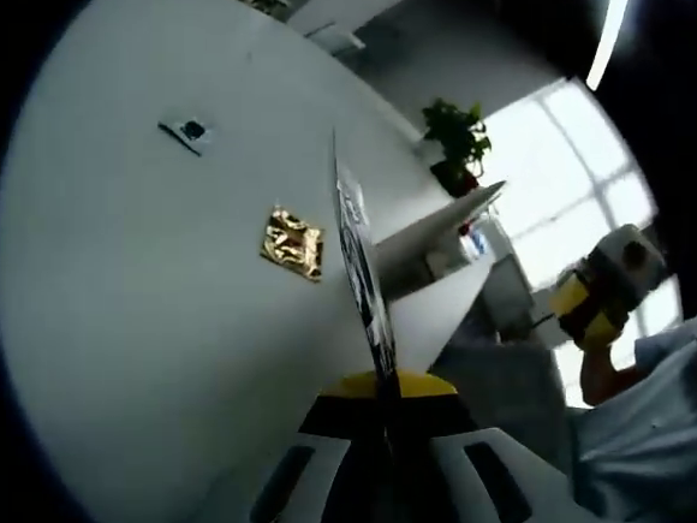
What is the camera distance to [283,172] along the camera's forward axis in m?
0.265

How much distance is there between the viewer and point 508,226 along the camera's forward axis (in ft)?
6.406

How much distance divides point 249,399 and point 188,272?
8.9 cm

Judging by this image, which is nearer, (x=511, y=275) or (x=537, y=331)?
(x=511, y=275)

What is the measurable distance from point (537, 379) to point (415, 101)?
2634 mm

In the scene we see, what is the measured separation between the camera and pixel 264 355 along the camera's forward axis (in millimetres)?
158

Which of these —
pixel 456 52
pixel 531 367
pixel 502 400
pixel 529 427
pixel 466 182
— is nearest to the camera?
pixel 529 427

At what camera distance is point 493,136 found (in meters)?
1.882

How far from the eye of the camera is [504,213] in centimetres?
195.8

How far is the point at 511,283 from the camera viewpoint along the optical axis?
5.025 ft

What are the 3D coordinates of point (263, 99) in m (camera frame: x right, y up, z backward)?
(-0.130, 0.233, -0.301)

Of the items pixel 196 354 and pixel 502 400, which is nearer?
pixel 196 354

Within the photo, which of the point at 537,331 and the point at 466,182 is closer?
the point at 466,182

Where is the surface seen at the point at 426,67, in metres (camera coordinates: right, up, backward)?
(0.732, 2.016, -1.988)

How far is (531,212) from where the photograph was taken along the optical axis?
182.0 cm

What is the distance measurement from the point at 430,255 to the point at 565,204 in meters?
2.375

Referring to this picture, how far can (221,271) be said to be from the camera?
163 millimetres

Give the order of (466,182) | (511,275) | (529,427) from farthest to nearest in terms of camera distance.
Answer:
(511,275) → (466,182) → (529,427)

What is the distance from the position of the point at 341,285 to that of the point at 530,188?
2.338 m

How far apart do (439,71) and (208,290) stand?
111.10 inches

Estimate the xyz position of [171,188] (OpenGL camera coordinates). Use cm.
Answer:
(-13.7, 5.4, -15.3)

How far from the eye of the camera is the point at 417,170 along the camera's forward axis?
0.854m

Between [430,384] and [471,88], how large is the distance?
2718mm
